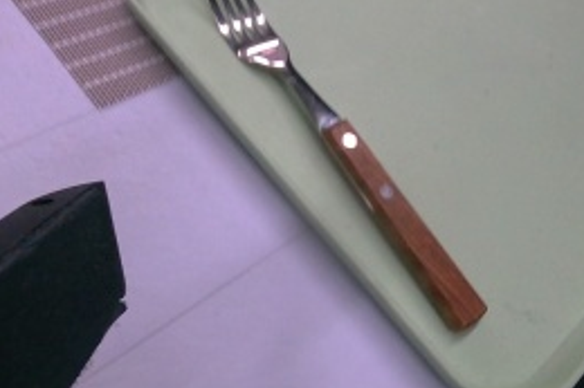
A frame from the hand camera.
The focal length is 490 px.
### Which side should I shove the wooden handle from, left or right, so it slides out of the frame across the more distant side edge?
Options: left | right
right

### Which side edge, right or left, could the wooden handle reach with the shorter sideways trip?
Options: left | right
right

